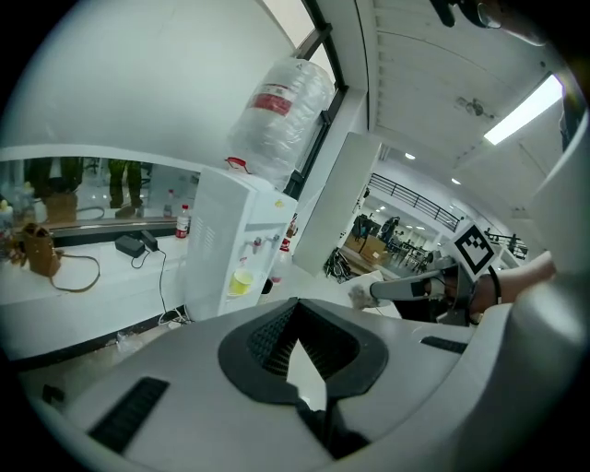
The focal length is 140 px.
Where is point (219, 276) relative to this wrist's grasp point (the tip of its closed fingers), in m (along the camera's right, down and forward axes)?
(-0.266, 0.087, 0.319)

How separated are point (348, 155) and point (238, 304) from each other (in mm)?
1849

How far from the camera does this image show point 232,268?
1.411 ft

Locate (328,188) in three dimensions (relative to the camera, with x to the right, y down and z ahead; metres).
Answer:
(0.406, -0.578, 1.653)

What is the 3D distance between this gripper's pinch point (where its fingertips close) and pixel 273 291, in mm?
1249

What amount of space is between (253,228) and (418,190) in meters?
8.078

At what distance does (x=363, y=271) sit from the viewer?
2359mm

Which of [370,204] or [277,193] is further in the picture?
[370,204]

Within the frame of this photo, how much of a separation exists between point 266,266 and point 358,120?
2.343 m

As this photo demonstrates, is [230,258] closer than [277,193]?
Yes

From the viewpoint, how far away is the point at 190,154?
0.634m

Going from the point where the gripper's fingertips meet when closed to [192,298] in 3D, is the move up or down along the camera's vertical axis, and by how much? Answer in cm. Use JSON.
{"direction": "down", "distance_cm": 26.7}

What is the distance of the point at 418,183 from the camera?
17.181 feet

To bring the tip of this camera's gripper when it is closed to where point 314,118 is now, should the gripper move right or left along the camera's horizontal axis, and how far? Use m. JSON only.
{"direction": "right", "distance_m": 0.062}

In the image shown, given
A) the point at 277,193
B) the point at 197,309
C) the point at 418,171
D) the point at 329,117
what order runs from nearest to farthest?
1. the point at 277,193
2. the point at 197,309
3. the point at 329,117
4. the point at 418,171

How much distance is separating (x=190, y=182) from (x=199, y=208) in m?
0.621

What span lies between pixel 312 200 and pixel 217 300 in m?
1.510

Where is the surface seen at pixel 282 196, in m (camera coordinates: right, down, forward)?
(-0.046, -0.131, 0.466)

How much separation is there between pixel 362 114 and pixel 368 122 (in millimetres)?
682

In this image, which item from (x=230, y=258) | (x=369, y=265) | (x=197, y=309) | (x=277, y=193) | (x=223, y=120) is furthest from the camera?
(x=369, y=265)

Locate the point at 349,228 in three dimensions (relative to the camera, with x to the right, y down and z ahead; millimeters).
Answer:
(1050, -133, 2605)

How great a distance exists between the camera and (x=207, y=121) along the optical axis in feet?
1.966

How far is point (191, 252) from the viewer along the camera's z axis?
516mm

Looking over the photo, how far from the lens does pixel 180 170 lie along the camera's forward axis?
2.307 ft

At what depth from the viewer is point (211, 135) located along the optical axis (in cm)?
67.2

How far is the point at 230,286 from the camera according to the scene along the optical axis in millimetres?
466
